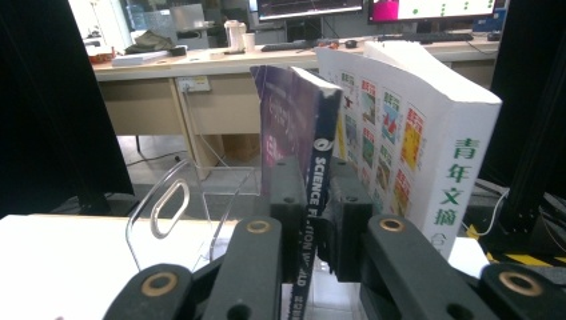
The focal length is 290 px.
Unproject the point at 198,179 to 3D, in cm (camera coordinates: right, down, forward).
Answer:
(-11.1, 2.5, 38.2)

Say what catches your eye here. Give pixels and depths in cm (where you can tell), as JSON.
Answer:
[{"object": "purple magazine", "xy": [303, 126]}, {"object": "white book", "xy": [406, 126], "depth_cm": 15.5}]

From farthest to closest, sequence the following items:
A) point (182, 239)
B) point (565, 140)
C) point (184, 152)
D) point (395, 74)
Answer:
point (184, 152)
point (565, 140)
point (182, 239)
point (395, 74)

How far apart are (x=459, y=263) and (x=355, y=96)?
10.92 inches

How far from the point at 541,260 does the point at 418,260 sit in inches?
58.09

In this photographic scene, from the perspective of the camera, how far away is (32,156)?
1387 mm

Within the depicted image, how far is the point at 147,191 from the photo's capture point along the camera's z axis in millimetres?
1810

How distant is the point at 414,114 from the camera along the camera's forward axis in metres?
0.14

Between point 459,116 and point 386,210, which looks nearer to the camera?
point 459,116

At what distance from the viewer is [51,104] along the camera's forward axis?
1296 mm

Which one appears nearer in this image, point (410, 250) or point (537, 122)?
point (410, 250)

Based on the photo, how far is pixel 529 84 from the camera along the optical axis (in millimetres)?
1040

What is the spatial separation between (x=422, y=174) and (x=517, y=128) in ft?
4.33

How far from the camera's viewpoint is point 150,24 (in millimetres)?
4474

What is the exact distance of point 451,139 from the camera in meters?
0.11

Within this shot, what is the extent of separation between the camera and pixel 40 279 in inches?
15.63

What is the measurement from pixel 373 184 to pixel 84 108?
1548mm

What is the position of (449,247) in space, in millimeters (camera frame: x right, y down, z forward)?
(80, 42, 138)
